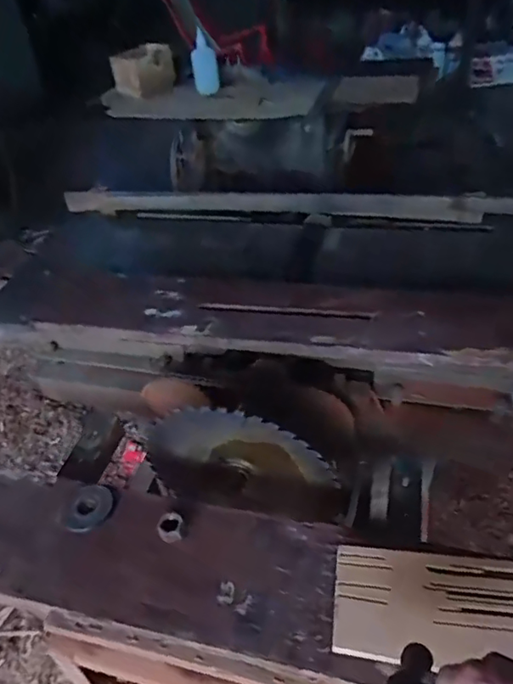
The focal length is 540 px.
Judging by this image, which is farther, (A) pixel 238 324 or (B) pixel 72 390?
(B) pixel 72 390

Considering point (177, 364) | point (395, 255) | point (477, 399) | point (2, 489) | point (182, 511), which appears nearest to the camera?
point (182, 511)

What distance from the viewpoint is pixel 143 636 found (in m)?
0.653

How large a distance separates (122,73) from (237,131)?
42.2 centimetres

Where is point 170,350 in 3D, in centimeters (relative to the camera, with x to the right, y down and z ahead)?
(-18.3, 1.9, 114.4)

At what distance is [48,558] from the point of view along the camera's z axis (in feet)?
2.443

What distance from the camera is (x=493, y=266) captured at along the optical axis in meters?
1.786

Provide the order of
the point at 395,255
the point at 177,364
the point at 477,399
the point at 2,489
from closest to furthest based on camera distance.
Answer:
1. the point at 2,489
2. the point at 477,399
3. the point at 177,364
4. the point at 395,255

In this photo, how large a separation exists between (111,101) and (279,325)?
1.282 metres

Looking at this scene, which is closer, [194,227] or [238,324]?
[238,324]

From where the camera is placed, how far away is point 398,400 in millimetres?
1008

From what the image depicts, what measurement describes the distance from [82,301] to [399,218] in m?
0.865

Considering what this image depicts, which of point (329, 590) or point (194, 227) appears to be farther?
point (194, 227)

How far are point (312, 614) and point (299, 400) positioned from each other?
1.330 feet

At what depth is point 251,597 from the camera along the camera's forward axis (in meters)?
0.671

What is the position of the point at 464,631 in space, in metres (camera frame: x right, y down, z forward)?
(0.230, 0.322, 0.598)

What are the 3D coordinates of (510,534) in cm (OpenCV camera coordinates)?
(72.9, 55.2, 154.7)

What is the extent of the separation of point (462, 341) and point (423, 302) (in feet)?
0.390

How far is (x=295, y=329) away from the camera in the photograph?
101.6 centimetres

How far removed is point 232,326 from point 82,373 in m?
0.389

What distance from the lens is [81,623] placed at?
0.673 metres

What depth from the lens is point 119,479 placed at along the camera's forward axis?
6.185ft

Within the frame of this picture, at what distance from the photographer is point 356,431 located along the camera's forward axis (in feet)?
3.289
